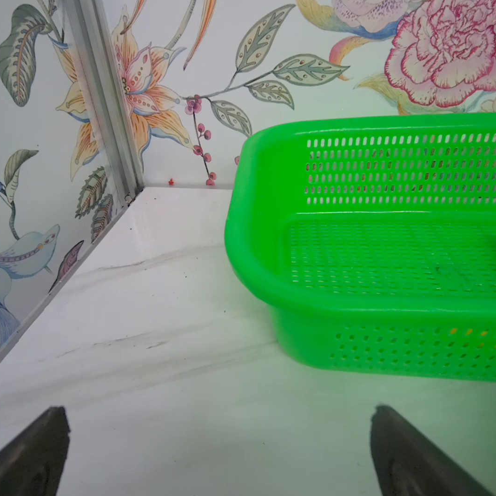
> For alignment with the gripper, which side of the frame should the green perforated basket at pixel 406,119 be shifted toward?
left
> To steer the gripper toward the green perforated basket at pixel 406,119, which vertical direction in the image is correct?
up
